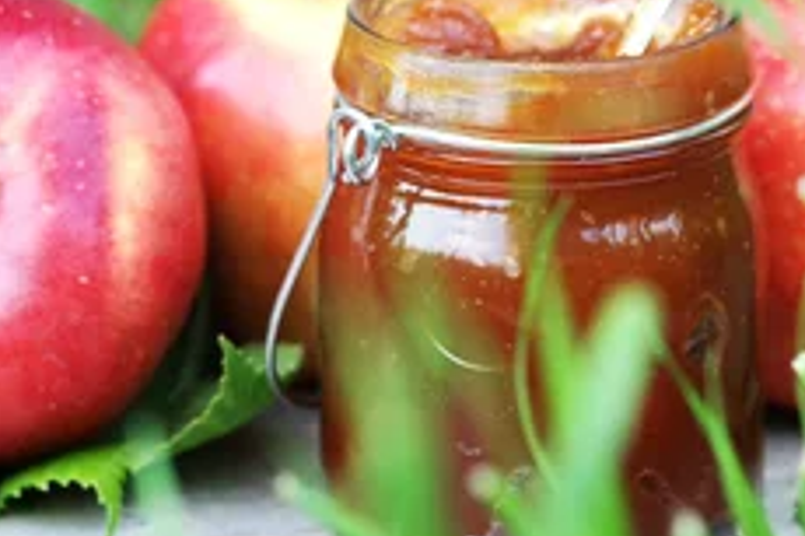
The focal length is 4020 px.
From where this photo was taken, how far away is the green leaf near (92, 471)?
0.65 m.
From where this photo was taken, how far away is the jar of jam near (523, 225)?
0.61 m.
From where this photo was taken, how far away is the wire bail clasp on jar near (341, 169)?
0.63 m.
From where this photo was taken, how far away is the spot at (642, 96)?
0.61 m.
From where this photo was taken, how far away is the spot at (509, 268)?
0.61 m.
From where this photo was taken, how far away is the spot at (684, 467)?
0.62 m.
